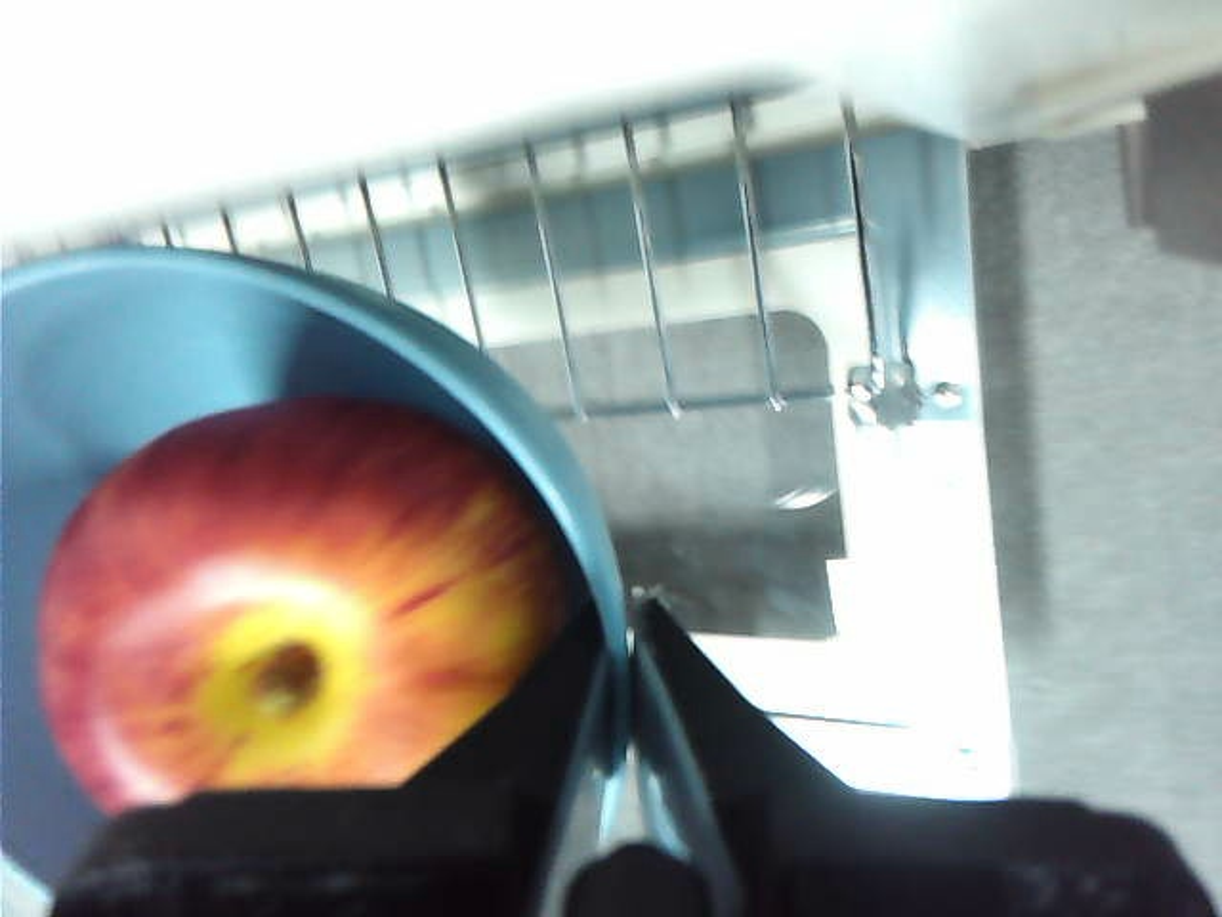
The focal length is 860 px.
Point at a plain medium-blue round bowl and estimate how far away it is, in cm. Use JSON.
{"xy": [128, 342], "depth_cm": 13.8}
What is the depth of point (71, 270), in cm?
11.8
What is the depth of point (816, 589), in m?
0.270
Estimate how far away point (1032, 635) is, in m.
0.247
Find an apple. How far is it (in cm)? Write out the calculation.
Location: (291, 600)
Opposite edges: (40, 621), (568, 570)
Size in the image = √((568 − 40)² + (621 − 570)²) = 530 px
Real size ≈ 7.6 cm
Depth = focal length × real size / size in the image = 860 × 7.6 / 530 = 12.3 cm
